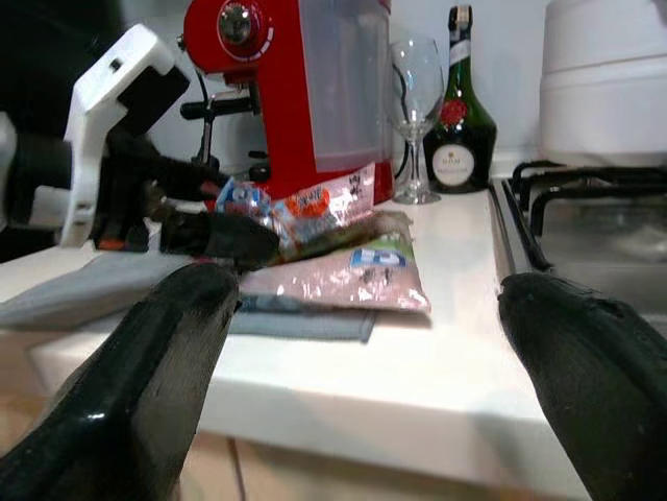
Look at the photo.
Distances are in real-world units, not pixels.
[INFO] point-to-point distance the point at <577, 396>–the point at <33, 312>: 313 millimetres
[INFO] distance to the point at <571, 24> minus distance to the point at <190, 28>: -123 millimetres
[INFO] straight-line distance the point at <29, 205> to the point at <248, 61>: 380 millimetres
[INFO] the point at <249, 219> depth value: 254 millimetres
